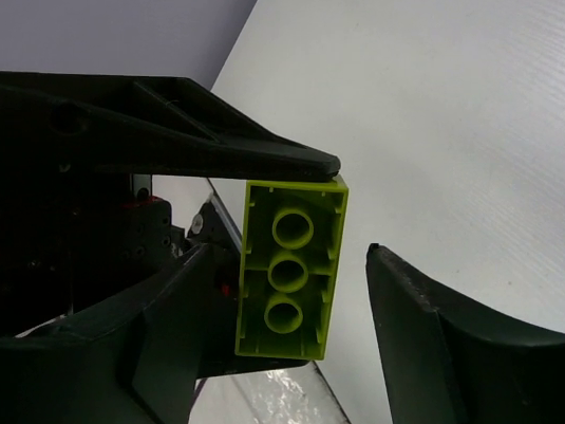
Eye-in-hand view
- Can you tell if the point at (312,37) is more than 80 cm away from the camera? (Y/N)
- N.
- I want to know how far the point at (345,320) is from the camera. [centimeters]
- Roughly 40.5 cm.
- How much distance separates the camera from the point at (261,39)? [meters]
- Roughly 0.585 m.
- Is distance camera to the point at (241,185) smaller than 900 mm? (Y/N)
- Y.
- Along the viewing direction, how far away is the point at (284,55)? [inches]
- Roughly 21.2 in.
